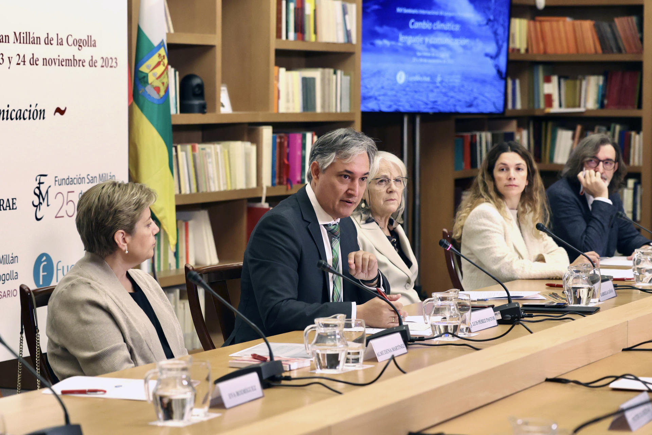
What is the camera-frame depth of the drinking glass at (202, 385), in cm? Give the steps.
Opposite edges: (199, 361), (203, 416)
Real span across the line of sight ~ 9.7 cm
Span in pixels = sqrt((203 - 199)**2 + (416 - 361)**2) = 55 px
Focal length ~ 1520 px
Depth = focal length * real span / span in pixels = 1520 * 9.7 / 55 = 268.1 cm
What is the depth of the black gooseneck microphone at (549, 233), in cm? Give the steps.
Opposite edges: (536, 224), (594, 263)
Real span across the line of sight ~ 25.6 cm
Span in pixels = sqrt((594 - 536)**2 + (263 - 224)**2) = 70 px
Depth = focal length * real span / span in pixels = 1520 * 25.6 / 70 = 555.9 cm
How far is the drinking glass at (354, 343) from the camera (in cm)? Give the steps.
Opposite edges: (354, 319), (354, 367)
Real span across the line of sight ~ 10.7 cm
Span in pixels = 367 - 319 = 48 px
Depth = focal length * real span / span in pixels = 1520 * 10.7 / 48 = 338.8 cm
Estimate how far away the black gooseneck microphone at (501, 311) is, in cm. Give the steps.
Opposite edges: (444, 238), (509, 324)
Real span across the line of sight ~ 31.2 cm
Span in pixels = sqrt((509 - 444)**2 + (324 - 238)**2) = 108 px
Depth = focal length * real span / span in pixels = 1520 * 31.2 / 108 = 439.1 cm
